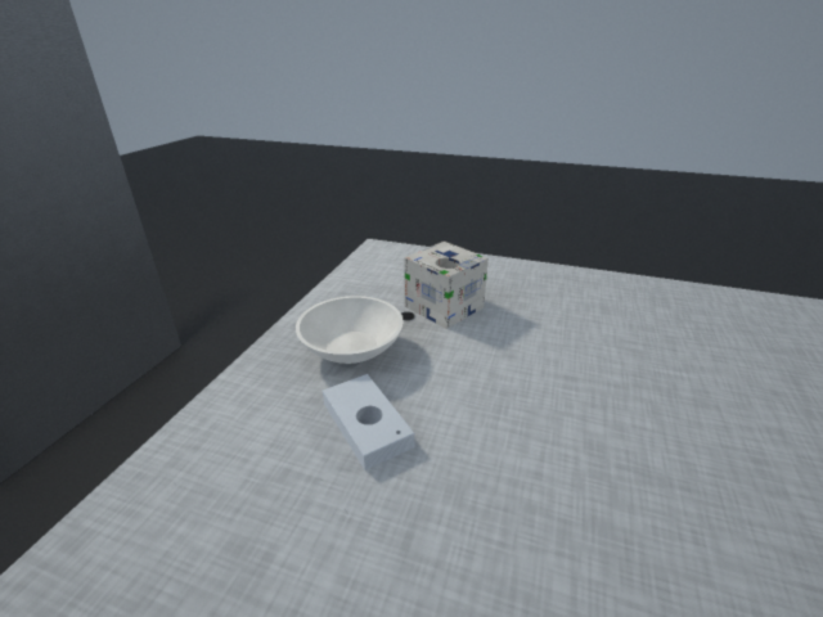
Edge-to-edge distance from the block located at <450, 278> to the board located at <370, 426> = 13.2 cm
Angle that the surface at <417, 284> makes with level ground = 90°
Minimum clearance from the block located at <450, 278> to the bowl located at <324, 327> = 5.1 cm
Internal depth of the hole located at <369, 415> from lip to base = 1.6 cm
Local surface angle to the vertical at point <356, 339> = 90°
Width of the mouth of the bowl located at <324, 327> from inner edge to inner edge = 10.4 cm
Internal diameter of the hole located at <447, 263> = 2.9 cm
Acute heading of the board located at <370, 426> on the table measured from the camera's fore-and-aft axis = 31°
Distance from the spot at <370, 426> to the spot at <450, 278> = 19.6 cm
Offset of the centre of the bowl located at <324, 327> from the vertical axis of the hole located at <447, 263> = 13.3 cm
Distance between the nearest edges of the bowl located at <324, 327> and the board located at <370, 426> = 1.6 cm
